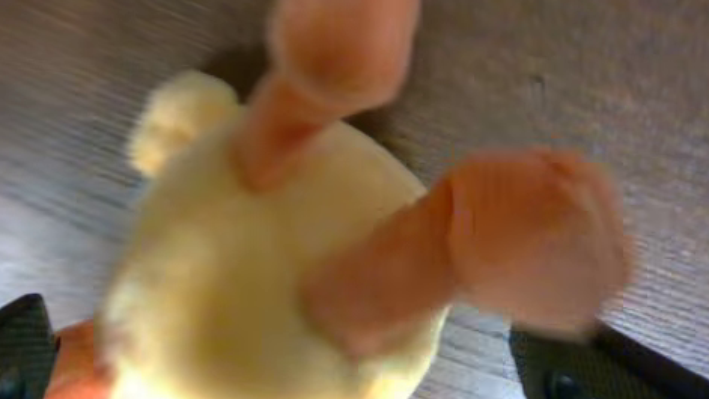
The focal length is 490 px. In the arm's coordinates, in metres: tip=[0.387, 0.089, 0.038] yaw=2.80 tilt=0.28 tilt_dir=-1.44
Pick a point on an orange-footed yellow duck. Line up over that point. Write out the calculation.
Orange-footed yellow duck: at (241, 280)
Spot straight below the gripper: (282, 318)
Gap right in the picture ~ -0.007 m
Gap up in the picture ~ 0.011 m
Picture right, in the arm's axes = (cos(yaw), sin(yaw)) = (cos(2.80), sin(2.80)) = (-0.942, 0.335)
Picture up, in the arm's axes = (-sin(yaw), cos(yaw)) = (-0.335, -0.942)
Move = gap right * picture right + gap up * picture up = -0.007 * (-0.942, 0.335) + 0.011 * (-0.335, -0.942) = (0.003, -0.013) m
New position = tip + move = (0.387, 0.089) + (0.003, -0.013) = (0.390, 0.076) m
Distance to move = sqrt(0.003**2 + (-0.013)**2) = 0.013 m
Lined up to begin with (within 0.02 m)? 0.013 < 0.02, so yes
